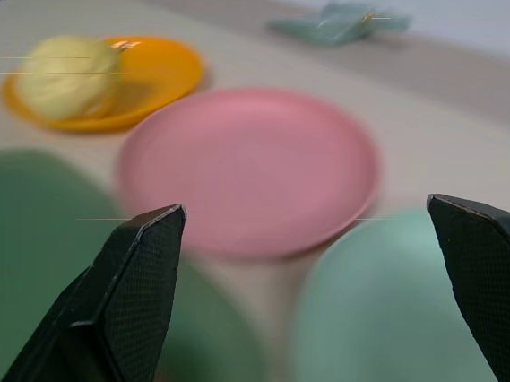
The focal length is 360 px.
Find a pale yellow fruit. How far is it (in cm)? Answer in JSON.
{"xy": [67, 78], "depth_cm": 28.1}
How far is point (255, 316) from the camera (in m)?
0.189
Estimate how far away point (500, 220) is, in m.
0.074
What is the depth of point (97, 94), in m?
0.298
